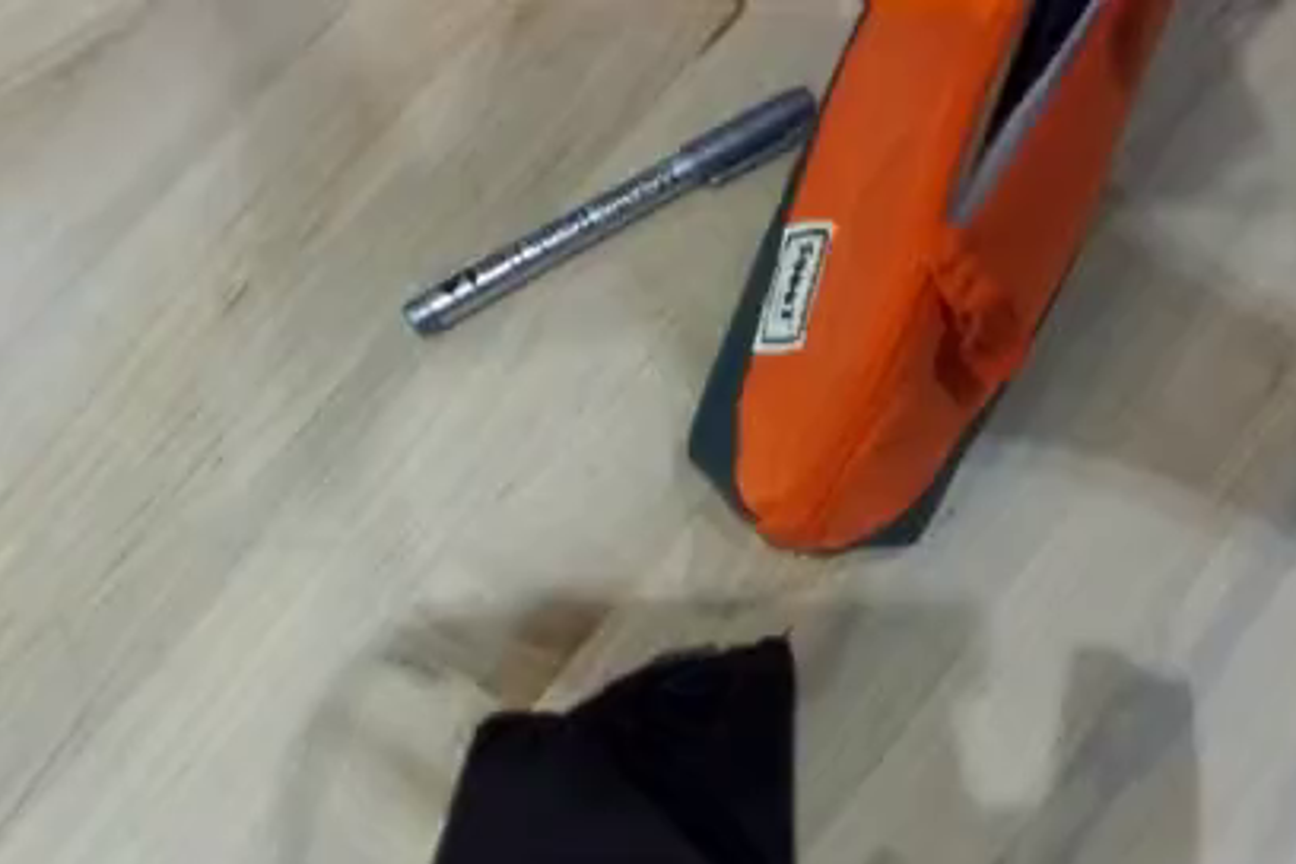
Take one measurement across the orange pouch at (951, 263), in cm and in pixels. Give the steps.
Physical size: about 8.2 cm
Endpoints: (784, 194), (1048, 304)
Size in pixels = sqrt((1048 - 784)^2 + (304 - 194)^2) = 286 px
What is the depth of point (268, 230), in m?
0.349
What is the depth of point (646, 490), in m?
0.351
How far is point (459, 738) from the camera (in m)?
0.337
